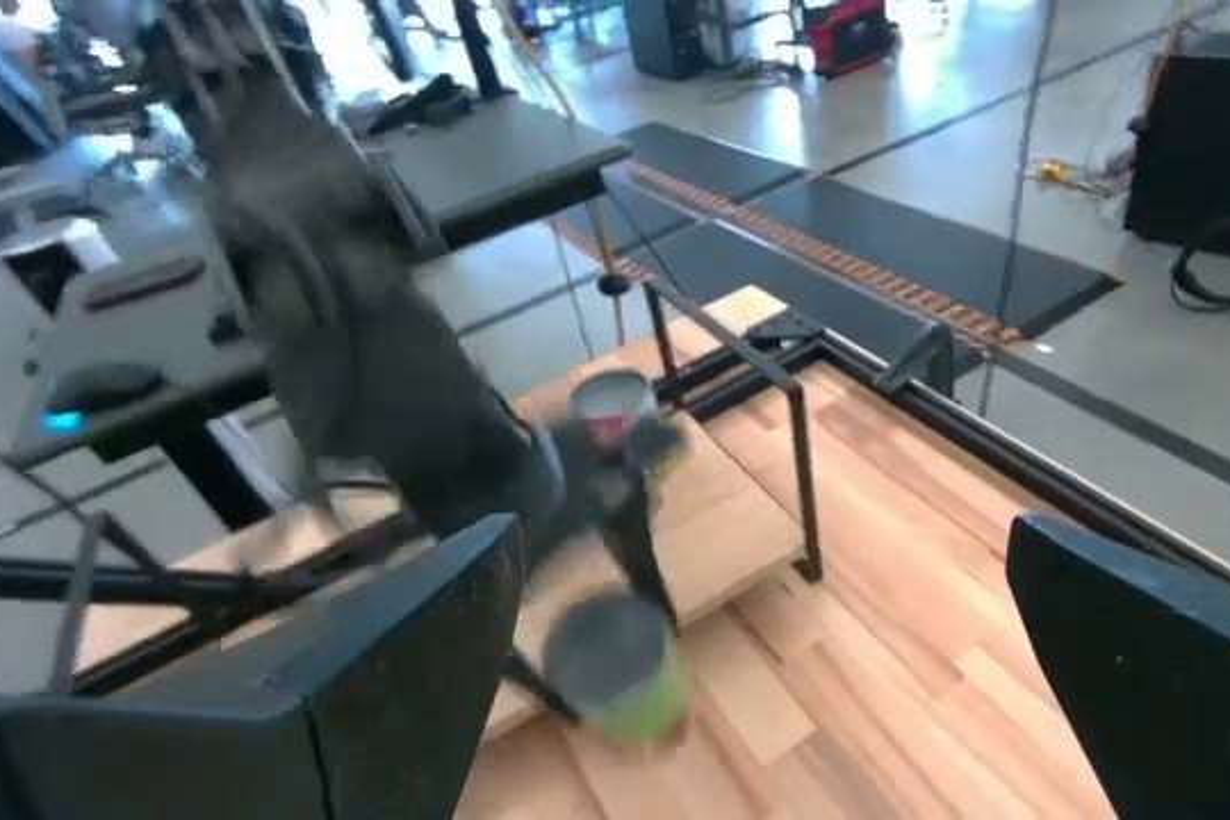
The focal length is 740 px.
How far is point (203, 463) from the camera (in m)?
1.587
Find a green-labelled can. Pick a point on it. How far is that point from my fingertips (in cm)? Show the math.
Where the fingertips would meet: pixel (778, 542), depth ≈ 10.9 cm
Green-labelled can: pixel (613, 668), depth ≈ 34.6 cm
Ahead = object depth − fingertip depth = 34.6 − 10.9 = 23.7 cm
Right of the fingertips ≈ -5.4 cm
Down from the fingertips ≈ 10.0 cm
Distance = √(ahead² + right² + down²) = √(23.7² + (-5.4)² + 10.0²) = 26.3 cm
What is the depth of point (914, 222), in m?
2.762
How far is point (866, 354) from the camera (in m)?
0.731
